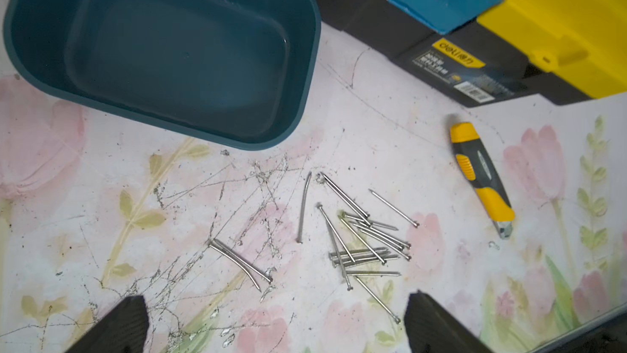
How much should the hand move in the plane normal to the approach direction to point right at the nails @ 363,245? Right 10.3 cm and down 15.8 cm
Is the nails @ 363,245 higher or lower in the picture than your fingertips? Higher
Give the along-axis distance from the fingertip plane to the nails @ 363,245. 18.9 cm
